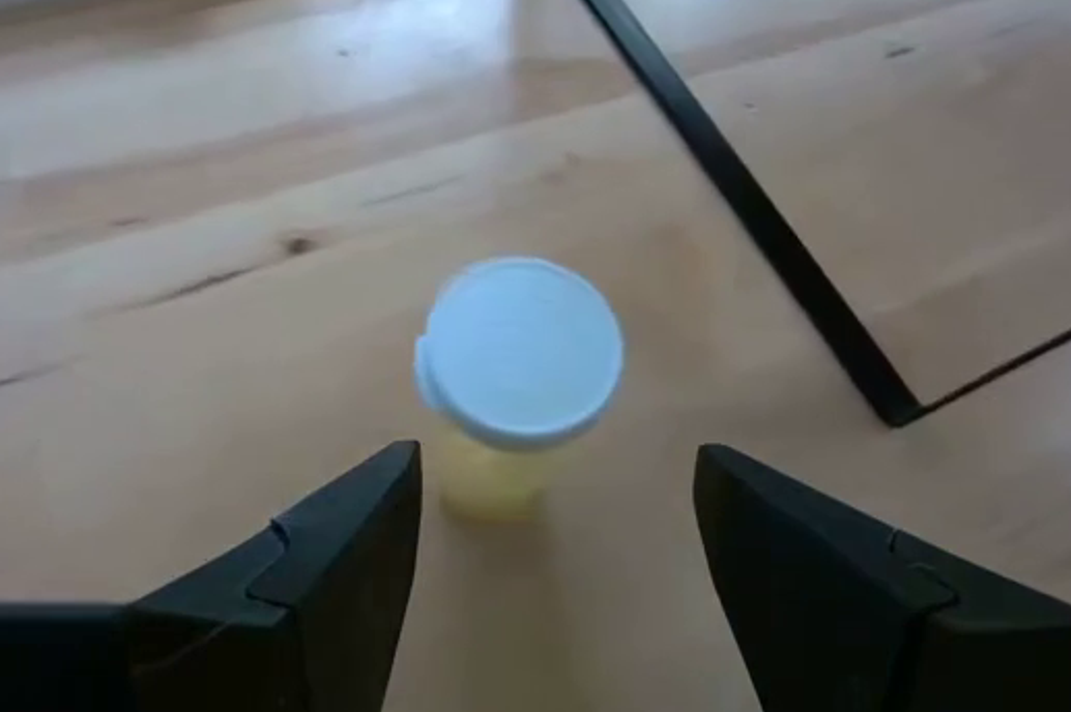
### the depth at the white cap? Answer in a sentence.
The camera is 90mm from the white cap.

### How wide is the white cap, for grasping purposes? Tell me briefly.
27mm wide.

